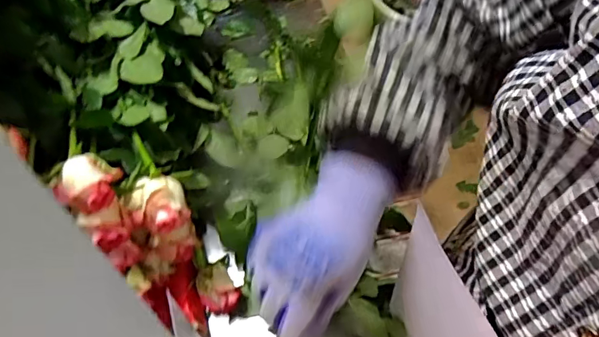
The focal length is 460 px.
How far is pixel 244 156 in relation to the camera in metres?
0.643

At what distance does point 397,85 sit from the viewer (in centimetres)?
36.9

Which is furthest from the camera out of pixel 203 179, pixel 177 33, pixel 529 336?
pixel 177 33

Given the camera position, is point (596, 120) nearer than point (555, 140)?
Yes

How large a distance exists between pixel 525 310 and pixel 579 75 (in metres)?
0.156

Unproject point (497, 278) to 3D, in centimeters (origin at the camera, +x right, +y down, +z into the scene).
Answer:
(13.3, 7.3, 30.5)

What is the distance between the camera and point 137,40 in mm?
634

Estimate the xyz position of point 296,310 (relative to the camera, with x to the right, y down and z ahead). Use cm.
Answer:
(-0.2, 9.7, 31.1)

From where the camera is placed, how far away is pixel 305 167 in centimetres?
41.8

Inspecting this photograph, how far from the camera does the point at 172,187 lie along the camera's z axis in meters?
0.453

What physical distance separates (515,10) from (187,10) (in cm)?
55.7

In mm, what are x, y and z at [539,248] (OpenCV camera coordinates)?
(142, 47, 269)

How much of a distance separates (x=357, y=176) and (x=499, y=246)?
0.357 feet

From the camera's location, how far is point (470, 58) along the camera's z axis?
35.7 centimetres

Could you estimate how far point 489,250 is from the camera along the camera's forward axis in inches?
12.18

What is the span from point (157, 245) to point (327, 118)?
0.763ft

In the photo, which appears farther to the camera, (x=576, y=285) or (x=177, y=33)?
(x=177, y=33)

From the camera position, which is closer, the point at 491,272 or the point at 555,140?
the point at 555,140

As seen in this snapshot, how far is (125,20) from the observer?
0.662m

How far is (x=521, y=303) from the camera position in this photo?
29.2 centimetres

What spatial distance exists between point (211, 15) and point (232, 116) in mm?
298

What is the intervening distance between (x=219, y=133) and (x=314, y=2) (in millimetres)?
484

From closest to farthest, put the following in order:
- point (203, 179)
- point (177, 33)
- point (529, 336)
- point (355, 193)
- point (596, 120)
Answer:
1. point (596, 120)
2. point (529, 336)
3. point (355, 193)
4. point (203, 179)
5. point (177, 33)
